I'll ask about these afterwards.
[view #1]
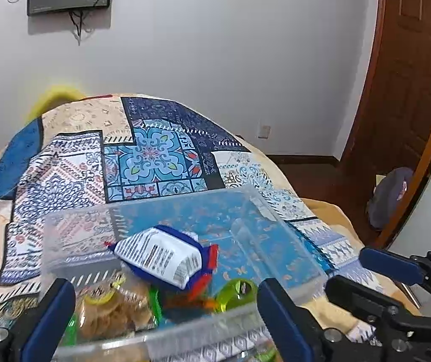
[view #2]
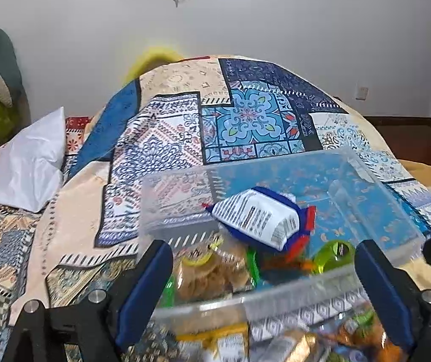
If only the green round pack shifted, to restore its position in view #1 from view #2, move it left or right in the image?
Left
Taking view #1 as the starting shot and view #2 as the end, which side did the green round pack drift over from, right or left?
Left
